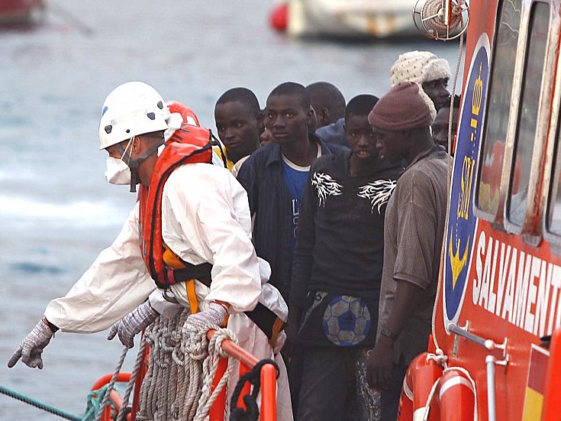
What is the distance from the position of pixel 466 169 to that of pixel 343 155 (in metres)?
3.11

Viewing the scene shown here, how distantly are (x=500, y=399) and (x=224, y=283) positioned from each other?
7.17 ft

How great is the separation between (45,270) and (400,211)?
64.0 ft

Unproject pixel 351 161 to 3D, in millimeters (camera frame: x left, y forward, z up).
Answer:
(-308, 10734, 212)

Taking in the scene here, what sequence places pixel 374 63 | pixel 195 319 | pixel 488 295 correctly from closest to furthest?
pixel 488 295, pixel 195 319, pixel 374 63

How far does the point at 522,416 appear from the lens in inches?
236

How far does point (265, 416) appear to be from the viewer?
721 centimetres

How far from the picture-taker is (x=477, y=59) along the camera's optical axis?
7.86 metres

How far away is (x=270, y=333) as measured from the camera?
31.3 ft

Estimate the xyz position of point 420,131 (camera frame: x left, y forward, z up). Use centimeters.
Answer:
(-56, 991, 32)

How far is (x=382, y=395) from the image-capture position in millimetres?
10374

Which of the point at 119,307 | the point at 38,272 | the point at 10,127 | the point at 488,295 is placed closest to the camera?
the point at 488,295

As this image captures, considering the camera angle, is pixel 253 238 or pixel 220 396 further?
pixel 253 238

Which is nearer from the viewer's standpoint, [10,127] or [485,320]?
[485,320]

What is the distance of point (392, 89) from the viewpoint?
10.1 m

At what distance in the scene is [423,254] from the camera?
9.31 m

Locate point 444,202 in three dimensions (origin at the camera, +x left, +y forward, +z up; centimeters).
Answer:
(-63, 945, 3)

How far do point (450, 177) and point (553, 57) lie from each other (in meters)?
2.46

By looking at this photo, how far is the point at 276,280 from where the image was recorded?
1152 cm

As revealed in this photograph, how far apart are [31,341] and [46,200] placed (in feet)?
96.5

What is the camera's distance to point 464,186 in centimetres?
772

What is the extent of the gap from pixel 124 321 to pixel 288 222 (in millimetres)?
1585

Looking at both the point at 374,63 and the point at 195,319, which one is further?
the point at 374,63
